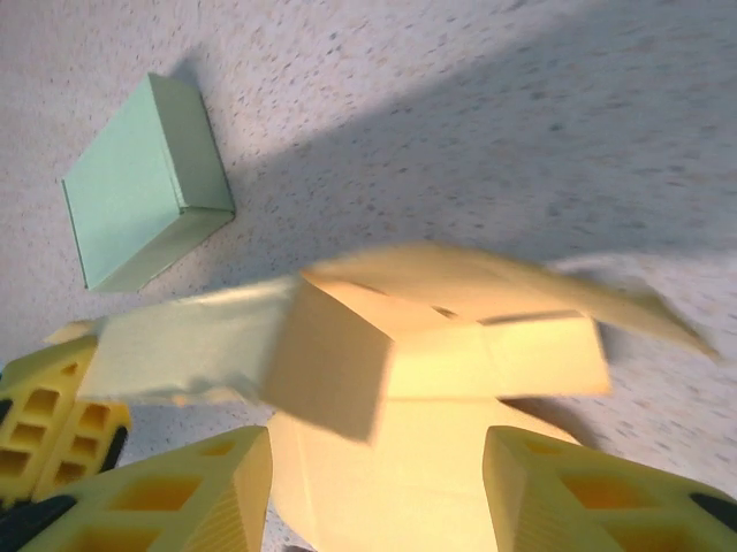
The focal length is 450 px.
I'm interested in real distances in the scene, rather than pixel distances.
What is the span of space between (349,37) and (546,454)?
252 mm

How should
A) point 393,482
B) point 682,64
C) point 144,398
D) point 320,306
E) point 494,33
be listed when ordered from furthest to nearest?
point 393,482 > point 494,33 > point 682,64 > point 144,398 > point 320,306

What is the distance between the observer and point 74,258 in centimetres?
45.9

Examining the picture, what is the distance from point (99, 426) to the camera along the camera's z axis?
190mm

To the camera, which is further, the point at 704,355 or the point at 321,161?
the point at 321,161

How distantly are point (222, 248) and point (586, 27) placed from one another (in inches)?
10.10

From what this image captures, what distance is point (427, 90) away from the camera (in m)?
0.231

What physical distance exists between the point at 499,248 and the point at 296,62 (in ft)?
0.574

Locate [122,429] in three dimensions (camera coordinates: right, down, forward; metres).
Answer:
(-0.109, 0.065, 0.196)

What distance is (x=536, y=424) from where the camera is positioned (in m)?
0.203

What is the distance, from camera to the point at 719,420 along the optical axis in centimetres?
17.0

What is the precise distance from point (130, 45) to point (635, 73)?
0.393 m

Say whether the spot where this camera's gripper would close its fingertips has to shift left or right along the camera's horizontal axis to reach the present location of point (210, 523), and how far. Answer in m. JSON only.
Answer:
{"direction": "left", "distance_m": 0.024}

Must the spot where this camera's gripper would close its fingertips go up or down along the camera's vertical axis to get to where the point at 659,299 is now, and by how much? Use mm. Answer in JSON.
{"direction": "up", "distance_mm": 27}

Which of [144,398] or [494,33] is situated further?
[494,33]

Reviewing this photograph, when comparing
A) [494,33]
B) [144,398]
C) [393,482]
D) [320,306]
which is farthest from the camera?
[393,482]

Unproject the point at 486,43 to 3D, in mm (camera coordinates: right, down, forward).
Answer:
(56, -114, 214)

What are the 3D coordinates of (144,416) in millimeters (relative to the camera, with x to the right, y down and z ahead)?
(-200, 121, 397)

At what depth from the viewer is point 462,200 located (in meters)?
0.224

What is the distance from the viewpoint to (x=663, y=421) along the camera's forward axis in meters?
0.180

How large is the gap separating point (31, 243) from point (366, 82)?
0.478 m

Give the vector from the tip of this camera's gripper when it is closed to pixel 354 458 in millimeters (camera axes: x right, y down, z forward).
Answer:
(-11, 71, 173)

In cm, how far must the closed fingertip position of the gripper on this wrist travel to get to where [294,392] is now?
3.2

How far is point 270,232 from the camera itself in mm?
299

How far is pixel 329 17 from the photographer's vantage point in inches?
10.41

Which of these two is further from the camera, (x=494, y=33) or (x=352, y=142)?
(x=352, y=142)

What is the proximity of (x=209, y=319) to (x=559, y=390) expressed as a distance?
149 mm
